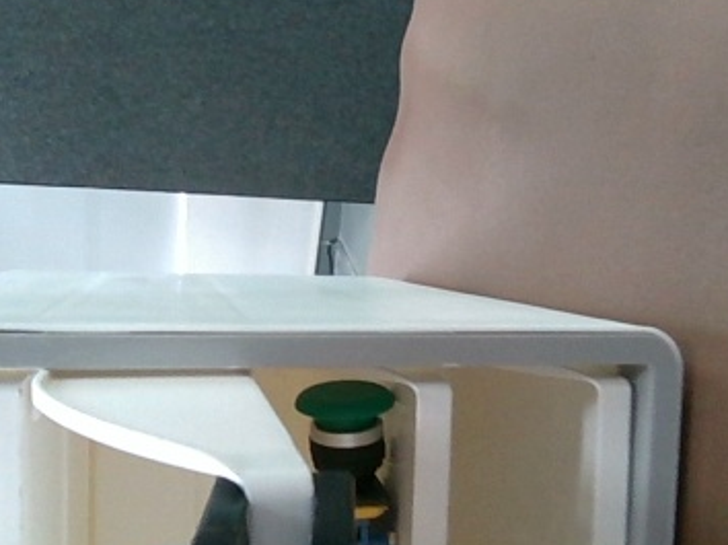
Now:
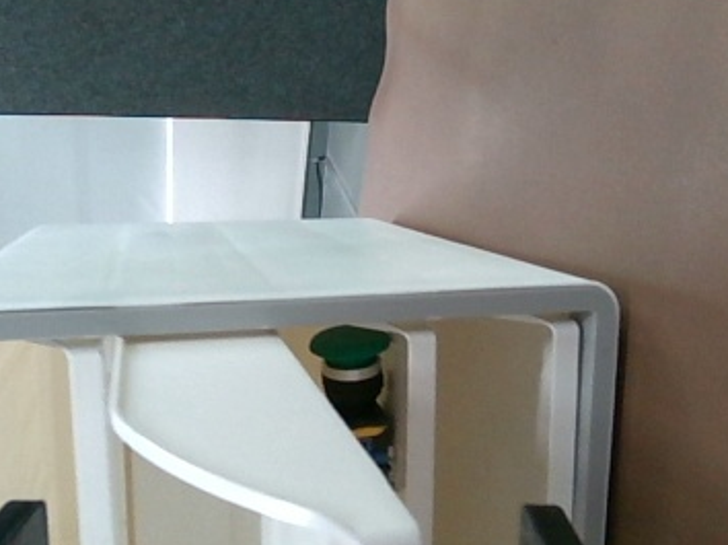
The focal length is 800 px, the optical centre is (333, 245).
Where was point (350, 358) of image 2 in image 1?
[344, 419]
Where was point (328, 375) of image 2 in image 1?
[315, 438]
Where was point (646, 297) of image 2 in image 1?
[719, 350]
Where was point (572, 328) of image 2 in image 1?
[622, 386]
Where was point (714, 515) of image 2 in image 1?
out of view
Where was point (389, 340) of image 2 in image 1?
[394, 398]
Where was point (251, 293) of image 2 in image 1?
[220, 324]
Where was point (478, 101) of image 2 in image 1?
[500, 138]
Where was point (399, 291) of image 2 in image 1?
[406, 328]
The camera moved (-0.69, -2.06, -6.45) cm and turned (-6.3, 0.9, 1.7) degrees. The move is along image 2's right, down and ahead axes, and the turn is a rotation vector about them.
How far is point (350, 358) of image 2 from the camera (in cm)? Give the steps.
Match in image 1: (344, 419)
Lens distortion: small
With the camera's turn undone = (344, 419) rotated by (6.3, -0.9, -1.7) degrees = (335, 328)
Parallax in y = 328 - 358 = -30 px
Pixels from centre = 328 - 245 = 83 px
Depth = (focal length * move down - pixels from centre * move ahead) / parallax = (800 * (-2.06) - 83 * (-6.45)) / (-30) = (-1648 - (-535.35)) / (-30) = -1112.65 / (-30) = 37.1 cm
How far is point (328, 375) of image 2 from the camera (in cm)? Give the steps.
Match in image 1: (315, 438)
Lens distortion: small
With the camera's turn undone = (315, 438) rotated by (6.3, -0.9, -1.7) degrees = (307, 348)
Parallax in y = 348 - 375 = -27 px
Pixels from centre = 348 - 245 = 103 px
Depth = (focal length * move down - pixels from centre * move ahead) / parallax = (800 * (-2.06) - 103 * (-6.45)) / (-27) = (-1648 - (-664.35)) / (-27) = -983.65 / (-27) = 36.4 cm
